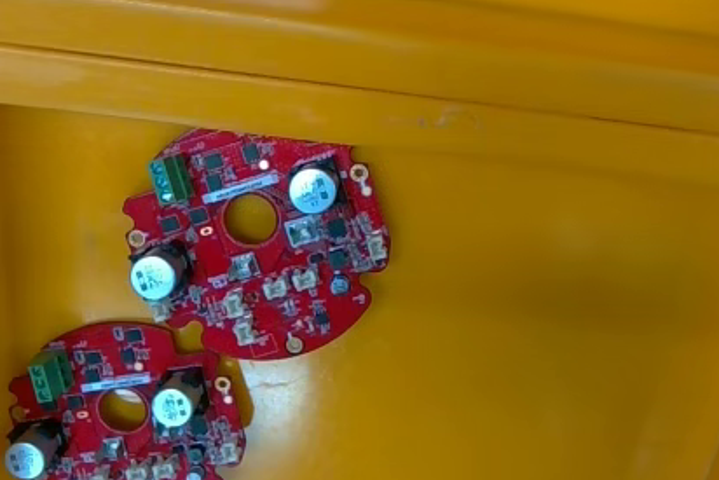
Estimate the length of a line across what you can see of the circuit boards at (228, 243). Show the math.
Actual span: about 9.4 cm
Edge pixels: (130, 232), (386, 262)
Span in pixels = sqrt((386 - 130)^2 + (262 - 232)^2) = 258 px
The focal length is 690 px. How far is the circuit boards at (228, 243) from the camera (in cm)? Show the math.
Depth = focal length * actual span / span in pixels = 690 * 9.4 / 258 = 25.1 cm
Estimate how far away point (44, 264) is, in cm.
25.9
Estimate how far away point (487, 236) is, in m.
0.259
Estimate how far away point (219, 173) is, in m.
0.242
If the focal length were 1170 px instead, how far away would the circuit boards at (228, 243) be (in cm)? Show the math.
Depth = focal length * actual span / span in pixels = 1170 * 9.4 / 258 = 42.6 cm
